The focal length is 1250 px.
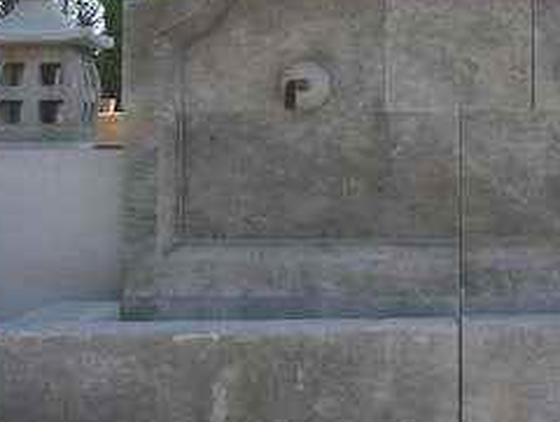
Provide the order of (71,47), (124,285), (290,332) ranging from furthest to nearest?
(71,47), (124,285), (290,332)

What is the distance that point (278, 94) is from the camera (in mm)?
4072

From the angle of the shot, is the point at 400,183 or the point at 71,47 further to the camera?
the point at 71,47

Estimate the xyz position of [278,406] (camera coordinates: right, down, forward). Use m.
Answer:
(0.00, 0.53, 3.50)

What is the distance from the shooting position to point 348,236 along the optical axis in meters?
4.06

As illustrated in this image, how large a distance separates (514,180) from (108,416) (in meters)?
1.43

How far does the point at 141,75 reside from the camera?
4069mm

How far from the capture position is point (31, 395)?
3555mm

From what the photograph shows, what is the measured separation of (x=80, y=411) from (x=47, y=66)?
196cm

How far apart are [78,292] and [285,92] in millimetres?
1055

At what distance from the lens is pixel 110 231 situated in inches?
175

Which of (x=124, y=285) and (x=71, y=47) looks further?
(x=71, y=47)

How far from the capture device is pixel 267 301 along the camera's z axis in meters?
4.06

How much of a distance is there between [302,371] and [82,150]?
4.50 feet

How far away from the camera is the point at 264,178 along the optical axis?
4.10 metres

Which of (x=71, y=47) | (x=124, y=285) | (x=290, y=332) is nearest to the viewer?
(x=290, y=332)

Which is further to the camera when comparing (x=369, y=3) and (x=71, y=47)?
(x=71, y=47)

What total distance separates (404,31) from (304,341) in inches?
43.8

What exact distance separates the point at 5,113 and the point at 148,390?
1.91 metres

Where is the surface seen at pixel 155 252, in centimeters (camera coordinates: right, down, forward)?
(-39, 13, 411)

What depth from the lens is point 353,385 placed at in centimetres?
348

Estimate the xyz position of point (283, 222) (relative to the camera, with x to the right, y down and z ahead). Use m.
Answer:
(0.01, 0.04, 4.10)

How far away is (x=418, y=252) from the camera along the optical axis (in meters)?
3.99
